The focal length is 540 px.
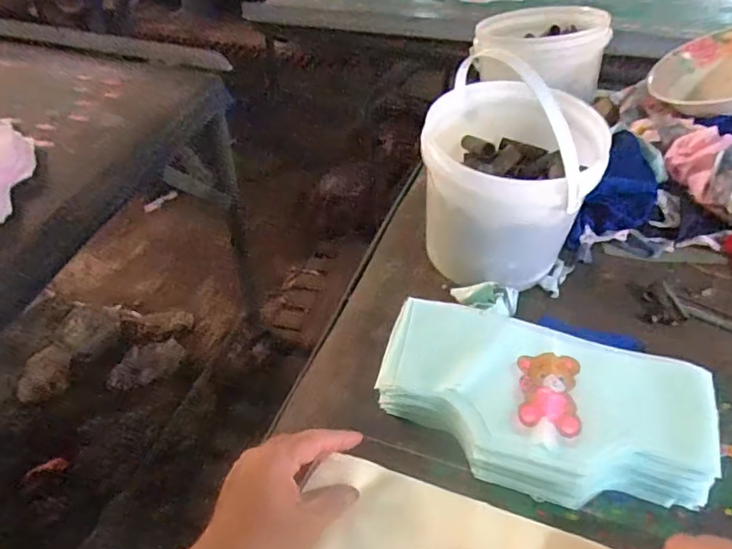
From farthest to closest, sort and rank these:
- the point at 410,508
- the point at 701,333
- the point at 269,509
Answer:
the point at 701,333
the point at 410,508
the point at 269,509

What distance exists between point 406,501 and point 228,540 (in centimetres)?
15.3

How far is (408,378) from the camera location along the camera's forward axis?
50.9 centimetres

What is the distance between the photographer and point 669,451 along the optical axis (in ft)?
1.476

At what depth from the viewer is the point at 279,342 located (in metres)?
2.040

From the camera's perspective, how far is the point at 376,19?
191.6cm

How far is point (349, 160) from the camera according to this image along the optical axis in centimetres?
214.1

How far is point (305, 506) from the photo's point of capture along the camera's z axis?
1.443 feet

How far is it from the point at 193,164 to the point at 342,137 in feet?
2.402

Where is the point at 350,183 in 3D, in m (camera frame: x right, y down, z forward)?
(-0.064, -0.367, 2.170)

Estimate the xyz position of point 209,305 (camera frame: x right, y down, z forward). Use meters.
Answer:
(-0.633, 0.125, 2.183)

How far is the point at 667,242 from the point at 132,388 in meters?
1.843

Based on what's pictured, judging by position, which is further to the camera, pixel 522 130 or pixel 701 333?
pixel 522 130

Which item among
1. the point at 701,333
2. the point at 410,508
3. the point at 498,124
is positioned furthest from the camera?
the point at 498,124

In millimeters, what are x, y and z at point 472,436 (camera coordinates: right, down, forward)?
(93, 142, 471)

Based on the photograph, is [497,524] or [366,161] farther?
[366,161]

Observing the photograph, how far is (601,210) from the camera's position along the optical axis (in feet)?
2.421

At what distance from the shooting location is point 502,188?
57.8 centimetres

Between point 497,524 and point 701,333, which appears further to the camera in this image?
point 701,333

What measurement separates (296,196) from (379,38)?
2.146 ft

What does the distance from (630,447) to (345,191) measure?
71.69 inches

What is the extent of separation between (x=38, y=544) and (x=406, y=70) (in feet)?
6.190

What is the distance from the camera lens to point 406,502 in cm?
46.9
